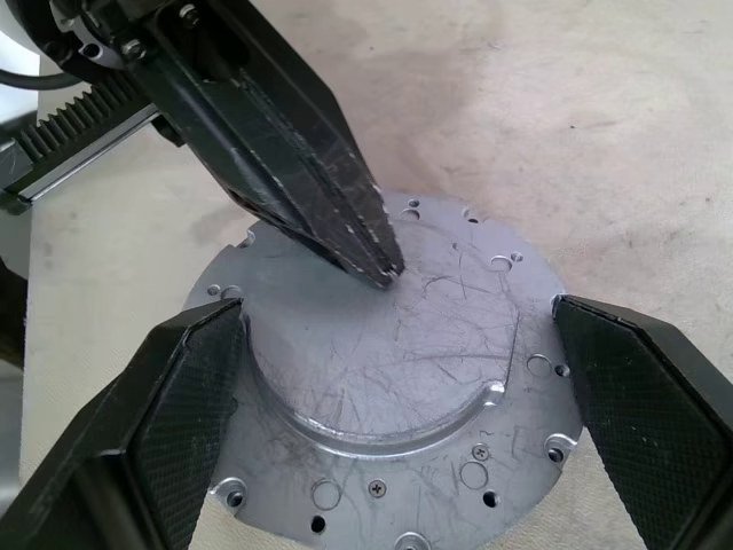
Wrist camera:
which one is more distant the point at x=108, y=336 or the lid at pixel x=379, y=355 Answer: The point at x=108, y=336.
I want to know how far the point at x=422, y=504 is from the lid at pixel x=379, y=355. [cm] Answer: 2.9 centimetres.
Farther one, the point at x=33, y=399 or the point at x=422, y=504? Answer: The point at x=33, y=399.
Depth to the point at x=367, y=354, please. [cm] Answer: 9.5 centimetres.
